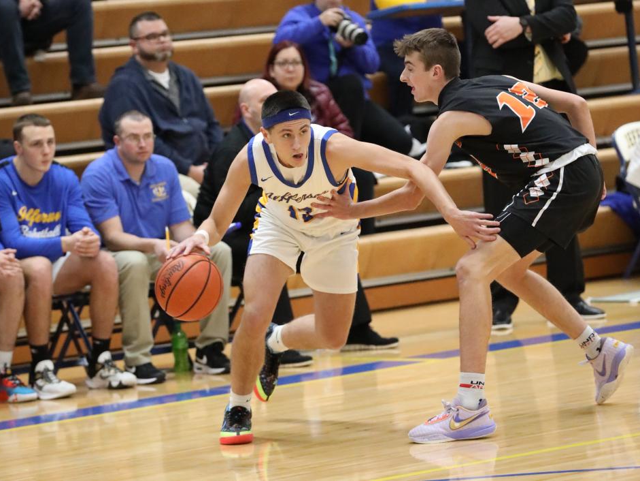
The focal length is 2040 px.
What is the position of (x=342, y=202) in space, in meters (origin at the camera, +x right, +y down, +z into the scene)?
(0.10, -0.16, 8.70)

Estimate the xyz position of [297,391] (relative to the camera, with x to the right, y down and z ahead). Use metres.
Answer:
(-0.12, 0.81, 10.95)

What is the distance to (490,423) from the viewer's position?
7.97m

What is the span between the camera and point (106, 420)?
10.2 m

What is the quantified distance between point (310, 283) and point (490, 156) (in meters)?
1.13

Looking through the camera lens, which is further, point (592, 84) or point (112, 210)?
point (592, 84)

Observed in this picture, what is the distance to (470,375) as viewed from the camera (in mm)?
7984

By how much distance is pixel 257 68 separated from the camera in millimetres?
18235

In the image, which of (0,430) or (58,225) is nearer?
(0,430)

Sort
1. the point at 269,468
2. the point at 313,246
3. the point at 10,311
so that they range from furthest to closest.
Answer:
the point at 10,311 → the point at 313,246 → the point at 269,468

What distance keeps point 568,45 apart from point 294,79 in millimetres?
2928

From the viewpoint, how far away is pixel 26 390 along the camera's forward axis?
1164 centimetres

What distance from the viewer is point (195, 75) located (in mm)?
15485

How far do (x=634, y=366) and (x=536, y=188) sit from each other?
214 centimetres

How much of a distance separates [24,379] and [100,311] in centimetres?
105

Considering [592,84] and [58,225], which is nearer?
[58,225]

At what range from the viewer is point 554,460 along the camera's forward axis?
22.8 ft

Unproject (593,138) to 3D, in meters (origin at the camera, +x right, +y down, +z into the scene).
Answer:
(1.25, -0.46, 9.32)

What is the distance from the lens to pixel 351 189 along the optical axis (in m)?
9.27

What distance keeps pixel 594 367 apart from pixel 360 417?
109cm

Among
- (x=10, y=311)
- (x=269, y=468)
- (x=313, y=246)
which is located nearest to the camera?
(x=269, y=468)

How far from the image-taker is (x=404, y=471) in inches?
279

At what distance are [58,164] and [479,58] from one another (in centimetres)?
291
